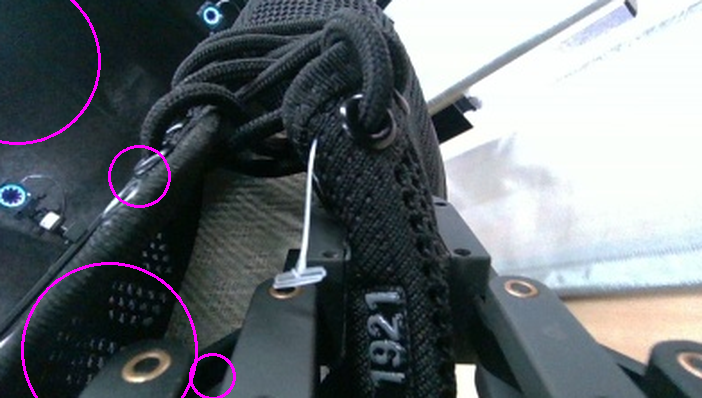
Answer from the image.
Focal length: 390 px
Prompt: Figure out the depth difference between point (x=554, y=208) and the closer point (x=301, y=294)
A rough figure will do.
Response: Approximately 0.30 m.

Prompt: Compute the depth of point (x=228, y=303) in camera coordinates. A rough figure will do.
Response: Approximately 0.13 m.

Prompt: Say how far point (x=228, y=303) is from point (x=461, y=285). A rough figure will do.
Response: Approximately 0.08 m.

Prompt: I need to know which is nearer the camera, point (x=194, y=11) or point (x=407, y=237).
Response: Point (x=407, y=237).

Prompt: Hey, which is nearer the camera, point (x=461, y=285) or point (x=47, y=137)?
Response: Point (x=461, y=285).

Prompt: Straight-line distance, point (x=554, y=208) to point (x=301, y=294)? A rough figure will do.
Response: Approximately 0.36 m.

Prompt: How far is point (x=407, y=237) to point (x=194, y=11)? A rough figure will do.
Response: Approximately 1.28 m.

